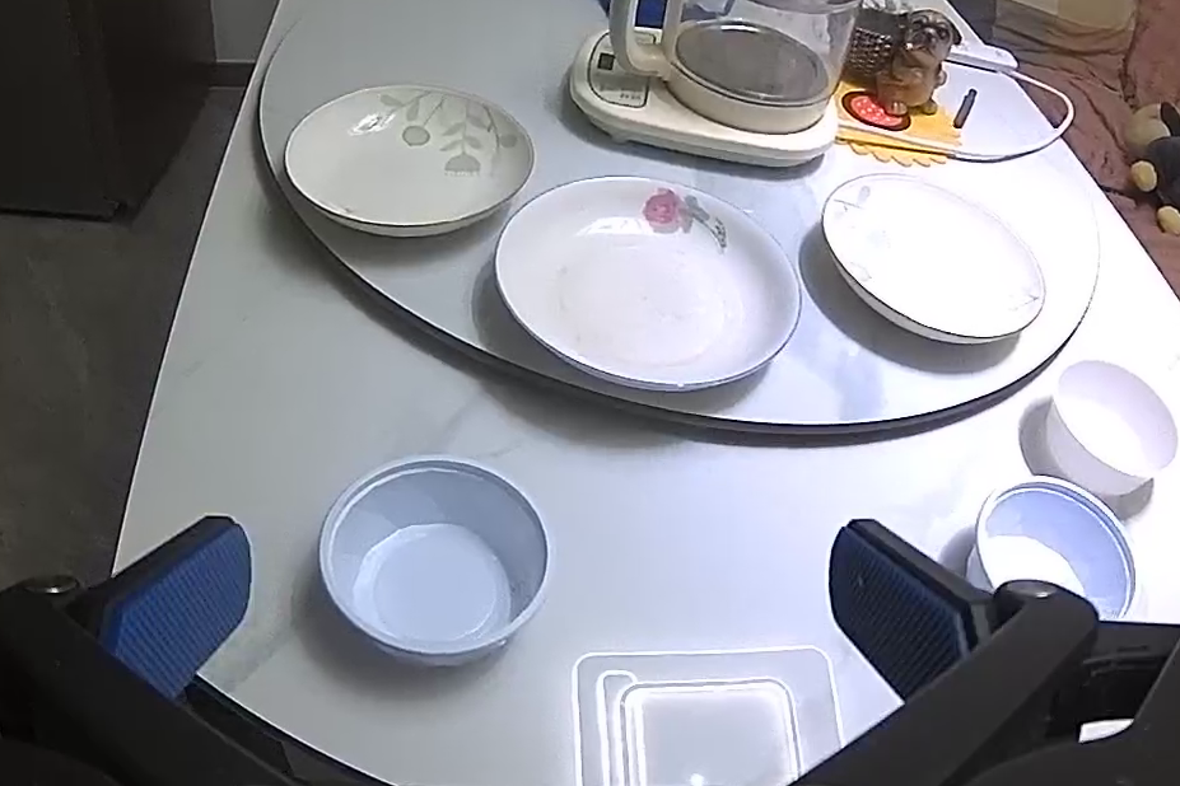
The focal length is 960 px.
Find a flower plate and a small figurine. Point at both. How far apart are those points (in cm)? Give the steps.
Flower plate: at (647, 280), depth ~ 67.2 cm
Small figurine: at (908, 64), depth ~ 87.7 cm
Difference across the image ~ 36.1 cm
Depth difference = 87.7 - 67.2 = 20.5 cm
Total distance = sqrt(difference across the image**2 + depth difference**2) = sqrt(36.1**2 + 20.5**2) = 41.5 cm
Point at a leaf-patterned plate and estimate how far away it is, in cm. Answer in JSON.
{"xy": [407, 159], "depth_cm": 78.2}
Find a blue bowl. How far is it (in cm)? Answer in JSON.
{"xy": [433, 560], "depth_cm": 53.8}
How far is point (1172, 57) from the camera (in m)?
1.844
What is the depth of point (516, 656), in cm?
49.9
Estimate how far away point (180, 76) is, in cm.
204.3
